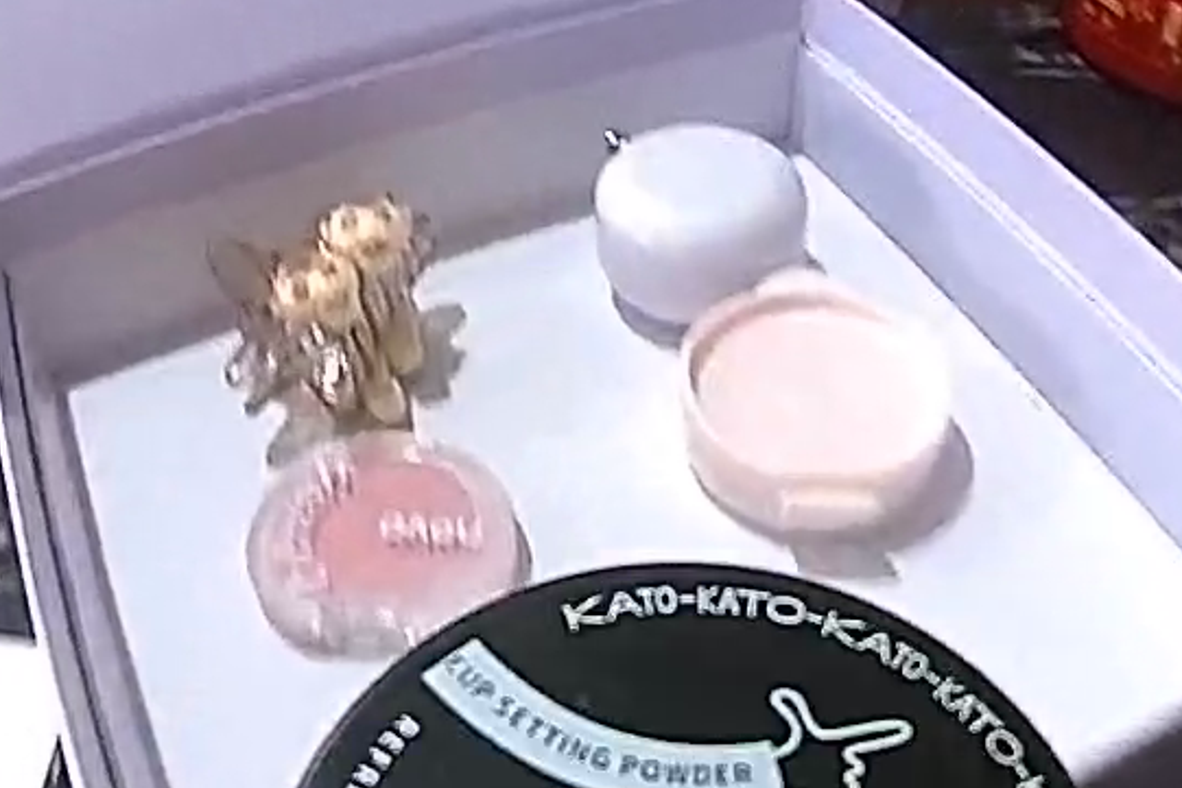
If the box drawn around the gold hair clip is expanded until it covers the white jar too, which vertical edge of the box stays where it was, the left or right one?

Left

To centre the pink round case at pixel [816, 411] in the frame, would a right or left pan of the camera help?

Right

Is the strip of image to the left of the pink blush compact wider than the strip to its right?

No

